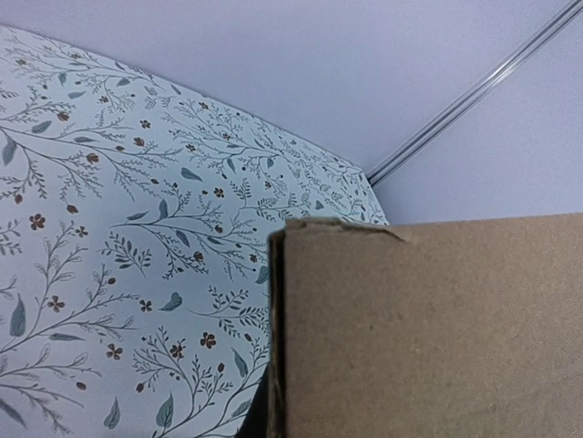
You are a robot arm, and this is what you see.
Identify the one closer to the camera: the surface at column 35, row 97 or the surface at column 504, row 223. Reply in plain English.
Comparing the surface at column 35, row 97 with the surface at column 504, row 223, the nearer to the camera is the surface at column 504, row 223.
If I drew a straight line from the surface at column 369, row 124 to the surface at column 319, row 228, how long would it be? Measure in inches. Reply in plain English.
The distance of the surface at column 369, row 124 from the surface at column 319, row 228 is about 28.2 in.
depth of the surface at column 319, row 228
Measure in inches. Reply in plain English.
The surface at column 319, row 228 is at a depth of 2.5 in.
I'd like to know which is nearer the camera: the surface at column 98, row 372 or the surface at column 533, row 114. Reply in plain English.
The nearer to the camera, of the surface at column 98, row 372 and the surface at column 533, row 114, is the surface at column 98, row 372.
